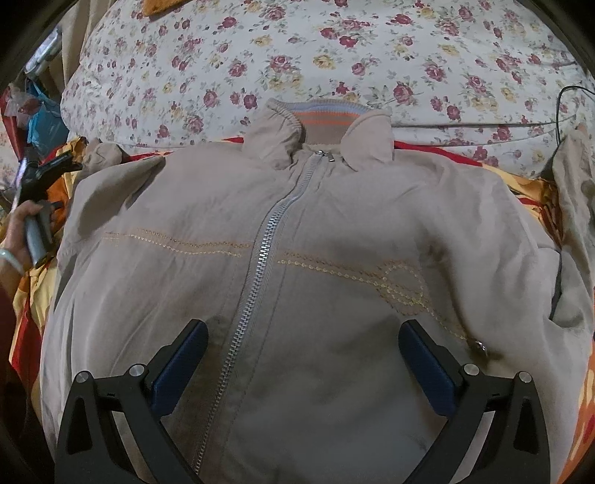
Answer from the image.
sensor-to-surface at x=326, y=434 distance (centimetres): 7.7
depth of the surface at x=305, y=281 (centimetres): 12.5
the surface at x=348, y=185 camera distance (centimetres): 17.1
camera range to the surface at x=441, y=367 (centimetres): 6.6
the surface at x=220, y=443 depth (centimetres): 7.5
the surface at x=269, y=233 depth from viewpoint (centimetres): 14.4
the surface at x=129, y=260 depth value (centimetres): 13.8
